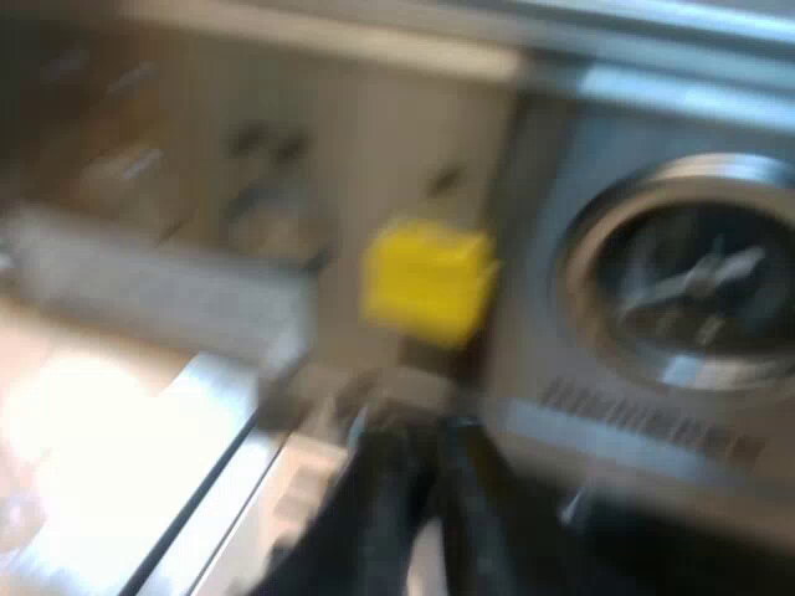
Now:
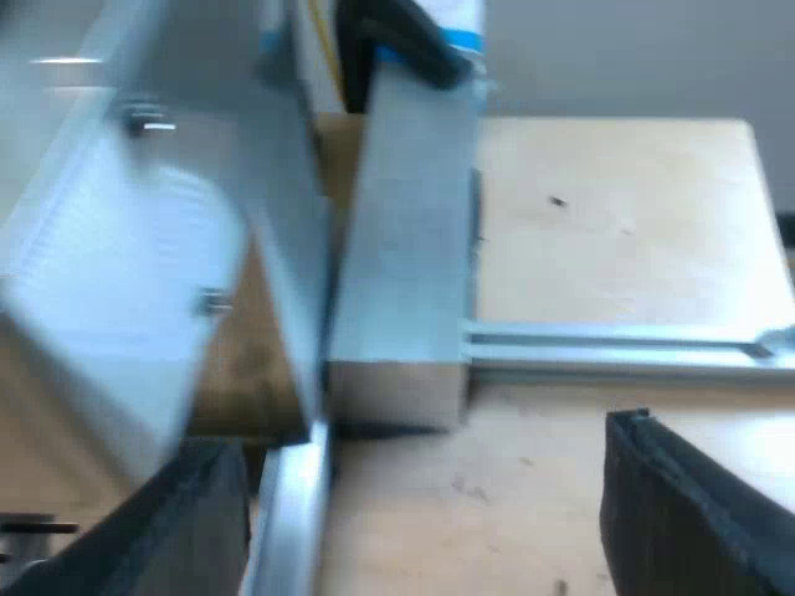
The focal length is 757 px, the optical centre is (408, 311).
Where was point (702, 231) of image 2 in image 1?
out of view
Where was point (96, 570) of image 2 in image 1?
on the gripper
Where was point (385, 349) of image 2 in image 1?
out of view
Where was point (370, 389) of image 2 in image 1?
out of view
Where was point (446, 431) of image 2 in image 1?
out of view
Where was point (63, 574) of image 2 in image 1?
on the gripper
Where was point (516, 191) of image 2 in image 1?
out of view
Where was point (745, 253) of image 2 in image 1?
out of view
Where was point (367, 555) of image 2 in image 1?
out of view
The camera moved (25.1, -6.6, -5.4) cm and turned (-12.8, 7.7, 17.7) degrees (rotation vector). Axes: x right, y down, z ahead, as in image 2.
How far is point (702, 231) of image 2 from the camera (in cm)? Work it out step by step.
Same point in image 1: out of view, so can't triangulate
Depth ≈ 57.3 cm
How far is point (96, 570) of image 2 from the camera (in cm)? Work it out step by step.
Same point in image 1: it moves with the camera, so can't triangulate
Depth ≈ 7.4 cm
